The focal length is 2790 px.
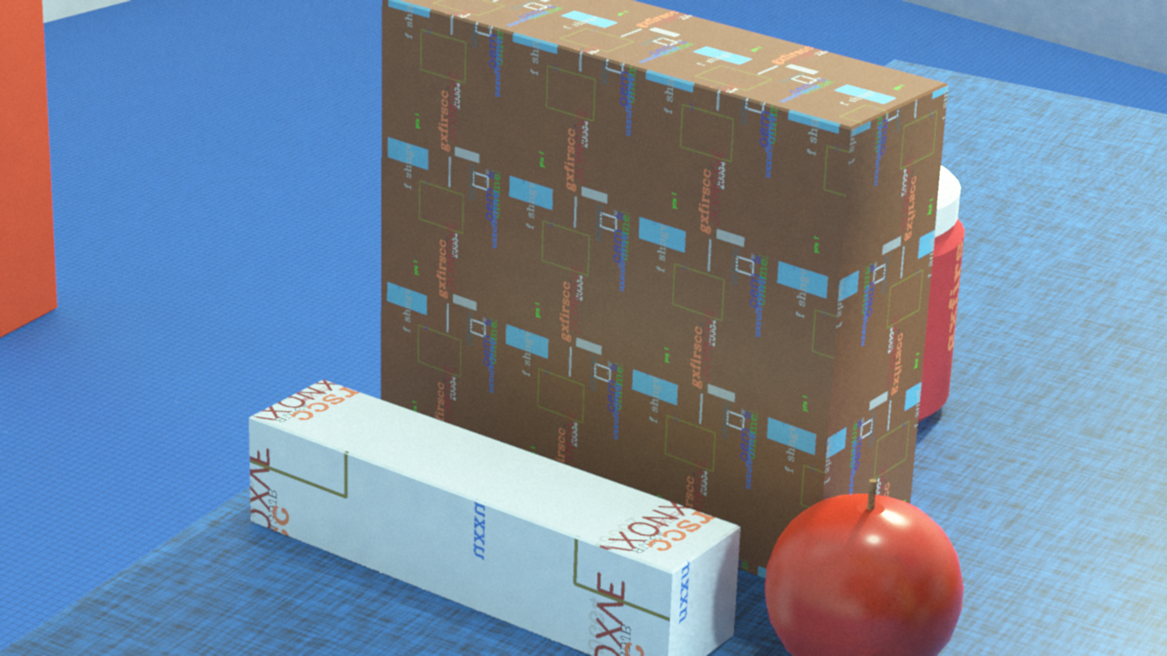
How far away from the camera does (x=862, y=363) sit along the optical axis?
0.956 m

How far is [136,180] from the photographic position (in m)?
3.852

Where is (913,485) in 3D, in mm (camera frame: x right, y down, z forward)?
(126, 60, 1060)

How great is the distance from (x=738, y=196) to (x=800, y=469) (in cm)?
9.8

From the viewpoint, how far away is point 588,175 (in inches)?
38.66

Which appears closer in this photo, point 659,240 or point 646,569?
point 646,569

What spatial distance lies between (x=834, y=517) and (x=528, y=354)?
0.540ft

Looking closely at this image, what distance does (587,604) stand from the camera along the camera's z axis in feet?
3.053

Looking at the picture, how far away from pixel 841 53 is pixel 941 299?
341.4 cm

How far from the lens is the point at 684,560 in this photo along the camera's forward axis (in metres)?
0.911

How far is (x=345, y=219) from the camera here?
147.58 inches

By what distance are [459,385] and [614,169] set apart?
0.126 m

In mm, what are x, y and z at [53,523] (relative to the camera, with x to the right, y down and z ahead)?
(-560, 206, 2943)

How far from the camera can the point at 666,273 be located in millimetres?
974

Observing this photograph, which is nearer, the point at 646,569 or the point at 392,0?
the point at 646,569

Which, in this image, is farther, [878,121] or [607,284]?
[607,284]

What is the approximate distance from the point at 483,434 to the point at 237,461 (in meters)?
2.065

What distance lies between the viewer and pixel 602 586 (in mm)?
924

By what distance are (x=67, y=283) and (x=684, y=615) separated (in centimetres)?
269.5

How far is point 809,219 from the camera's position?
3.042 ft

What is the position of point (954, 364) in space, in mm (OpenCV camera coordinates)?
(154, 15, 1162)
